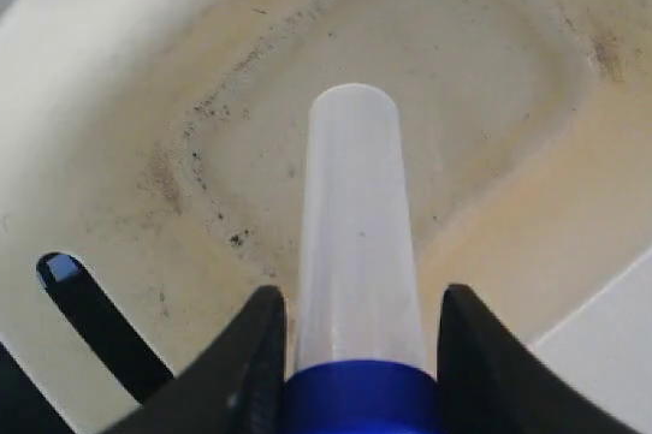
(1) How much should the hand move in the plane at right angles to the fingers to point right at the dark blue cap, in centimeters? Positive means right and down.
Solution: -0.1, 0.3
